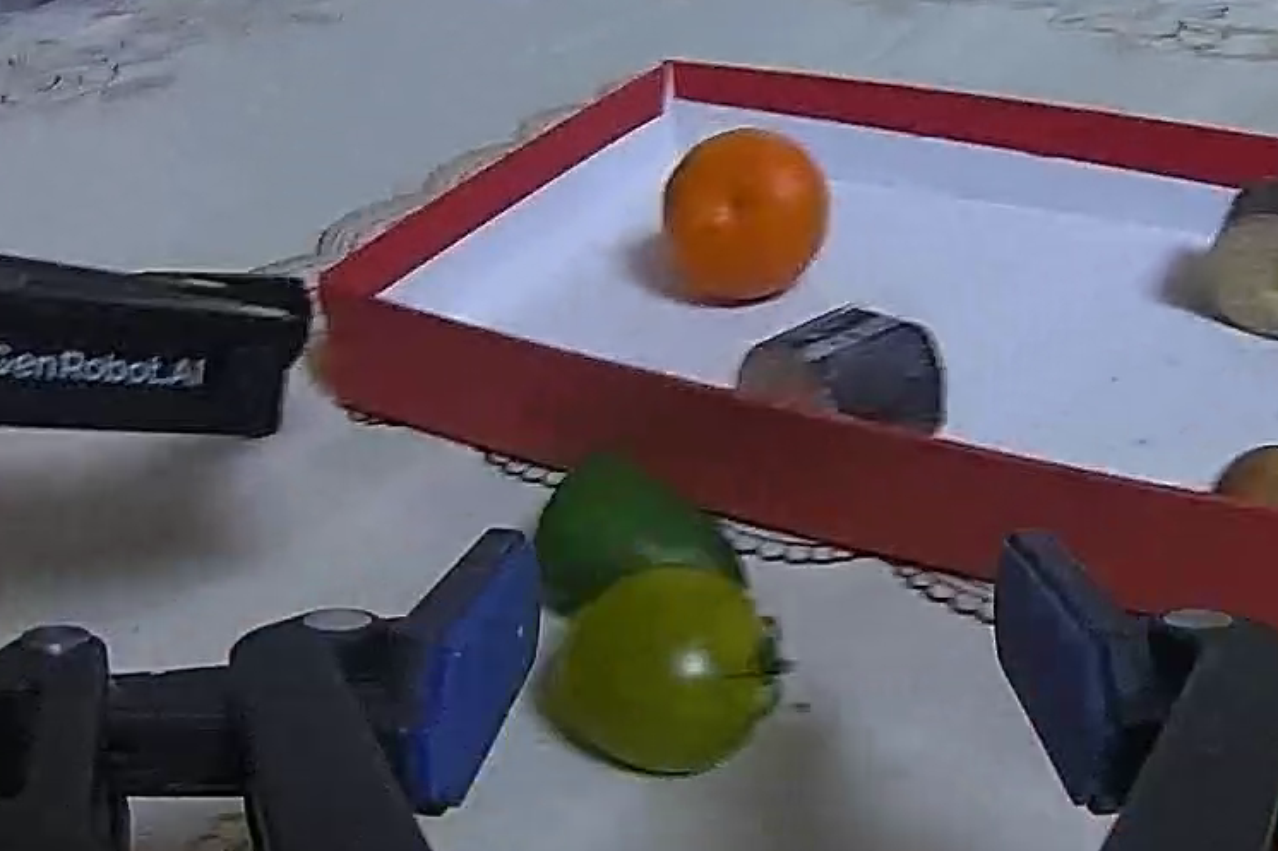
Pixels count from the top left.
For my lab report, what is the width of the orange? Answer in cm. approximately 4.3cm
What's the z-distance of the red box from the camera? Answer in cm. approximately 27.3cm
